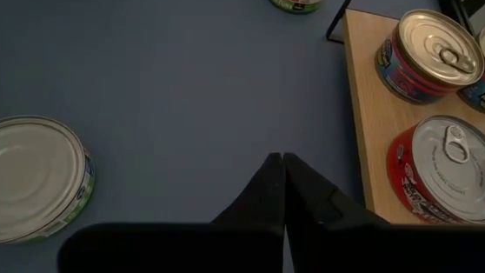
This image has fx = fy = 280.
Q: Width across the salmon tin near column 429, row 61, please. In inches, please. Digits only.
A: 3.0
